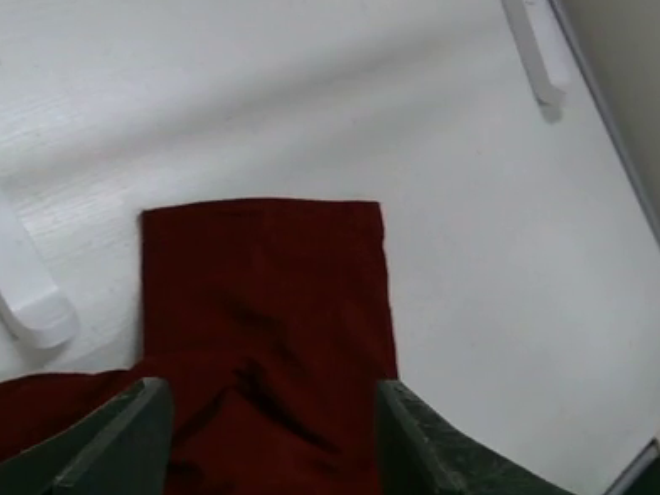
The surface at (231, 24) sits 47 cm from the camera.
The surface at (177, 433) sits 34 cm from the camera.
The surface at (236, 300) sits 41 cm from the camera.
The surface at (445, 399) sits 49 cm from the camera.
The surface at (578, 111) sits 66 cm from the camera.
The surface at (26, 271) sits 34 cm from the camera.
